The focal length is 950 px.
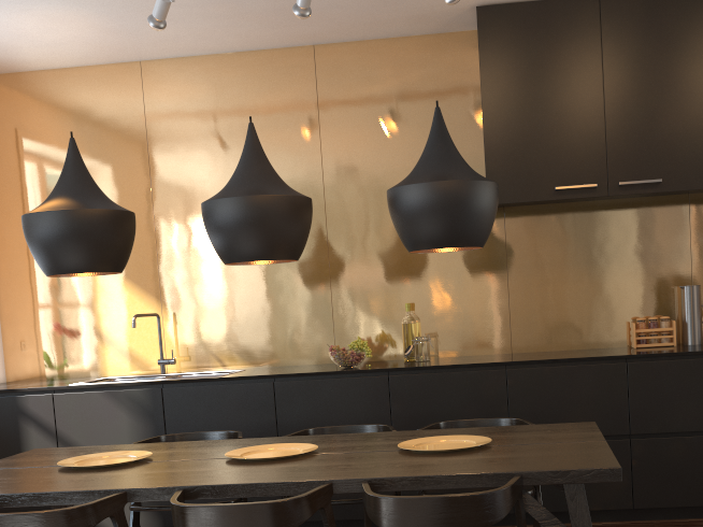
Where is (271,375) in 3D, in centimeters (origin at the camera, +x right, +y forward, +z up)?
(-43, 516, -61)

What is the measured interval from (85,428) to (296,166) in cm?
197

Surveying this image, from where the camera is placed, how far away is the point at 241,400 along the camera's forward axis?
5.19m

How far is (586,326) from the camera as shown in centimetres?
555

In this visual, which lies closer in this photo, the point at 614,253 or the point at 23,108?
the point at 614,253

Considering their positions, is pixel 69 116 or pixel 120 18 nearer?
pixel 120 18

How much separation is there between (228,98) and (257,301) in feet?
4.04

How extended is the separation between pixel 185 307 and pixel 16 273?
3.63 feet

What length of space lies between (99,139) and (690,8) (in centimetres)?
353

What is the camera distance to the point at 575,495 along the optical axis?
2.92m

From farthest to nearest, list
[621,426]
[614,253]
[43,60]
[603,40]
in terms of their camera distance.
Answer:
[43,60]
[614,253]
[603,40]
[621,426]

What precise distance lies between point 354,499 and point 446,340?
6.29 ft

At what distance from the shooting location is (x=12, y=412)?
5419 millimetres

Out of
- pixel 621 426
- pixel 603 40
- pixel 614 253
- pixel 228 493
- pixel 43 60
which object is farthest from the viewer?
pixel 43 60

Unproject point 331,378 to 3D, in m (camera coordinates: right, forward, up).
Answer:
(-0.11, 5.13, -0.62)

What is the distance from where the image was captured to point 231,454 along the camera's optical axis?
3628 mm

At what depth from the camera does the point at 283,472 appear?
10.5ft

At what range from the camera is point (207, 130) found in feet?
19.7

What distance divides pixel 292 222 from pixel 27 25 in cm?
255

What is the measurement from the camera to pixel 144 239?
6055mm

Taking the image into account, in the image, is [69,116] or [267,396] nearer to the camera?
[267,396]

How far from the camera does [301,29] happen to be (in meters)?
5.58

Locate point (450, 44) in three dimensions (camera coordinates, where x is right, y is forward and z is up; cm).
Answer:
(59, 576, 127)
